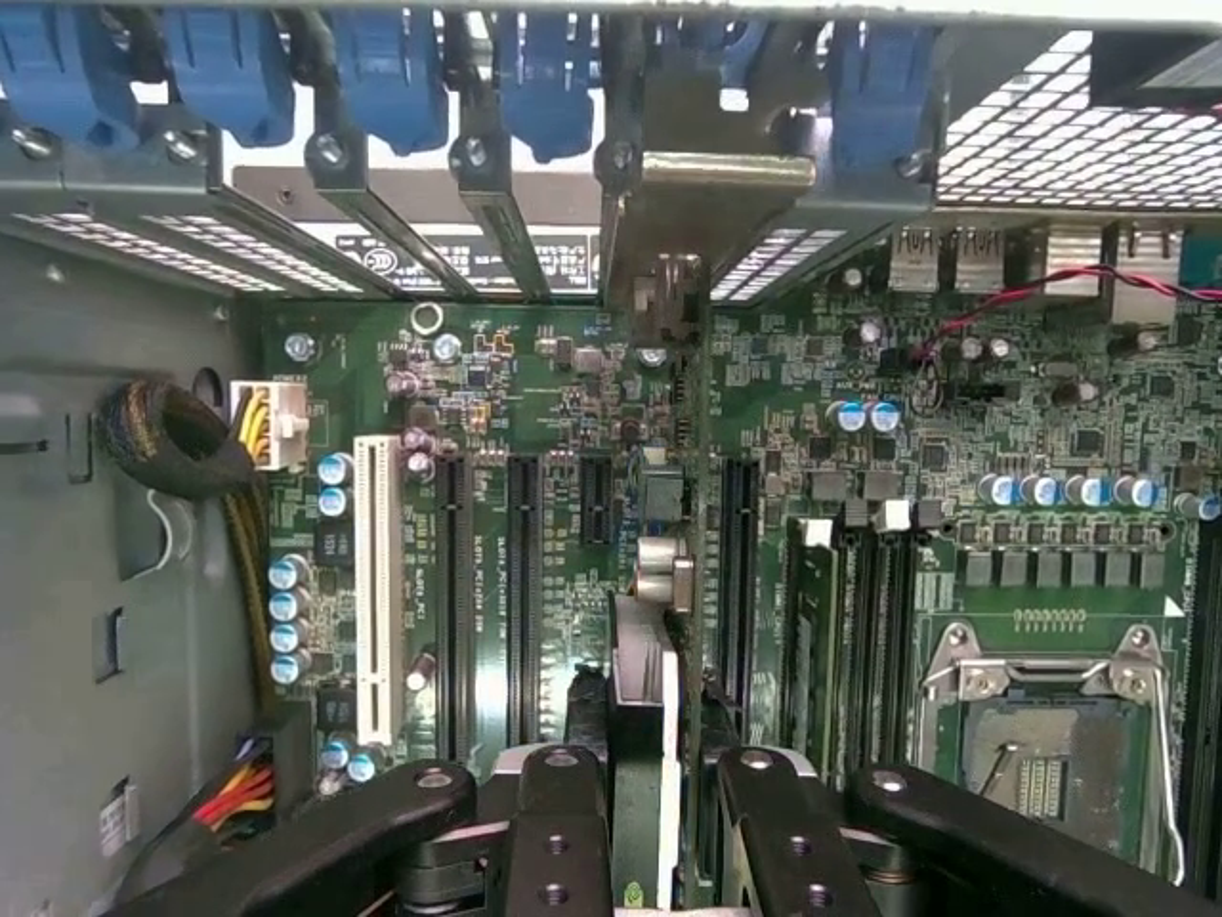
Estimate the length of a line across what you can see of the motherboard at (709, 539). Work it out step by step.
Real span ≈ 27.4 cm
Opposite edges: (272, 495), (1195, 588)
Apparent span = √((1195 − 272)² + (588 − 495)²) = 928 px
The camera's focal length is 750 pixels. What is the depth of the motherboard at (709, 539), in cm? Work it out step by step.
Distance = focal length × real span / apparent span = 750 × 27.4 / 928 = 22.1 cm
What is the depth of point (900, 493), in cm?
21.8
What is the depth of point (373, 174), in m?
0.107
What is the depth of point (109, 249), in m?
0.136
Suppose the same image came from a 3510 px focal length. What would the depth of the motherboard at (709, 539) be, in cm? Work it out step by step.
Distance = focal length × real span / apparent span = 3510 × 27.4 / 928 = 103.6 cm
